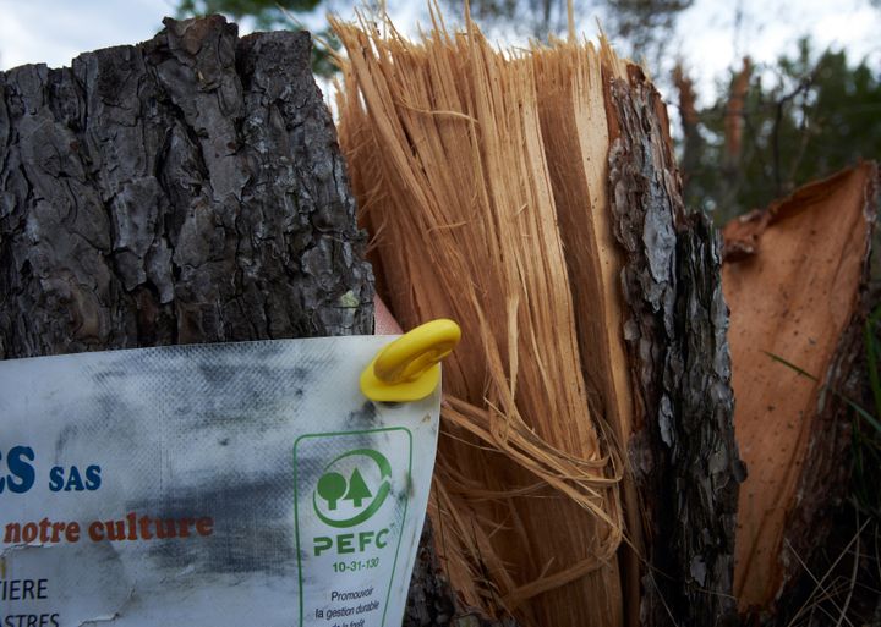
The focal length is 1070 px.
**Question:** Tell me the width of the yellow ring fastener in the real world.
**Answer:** 24 mm.

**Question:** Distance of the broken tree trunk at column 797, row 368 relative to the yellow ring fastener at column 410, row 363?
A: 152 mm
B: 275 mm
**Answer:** B

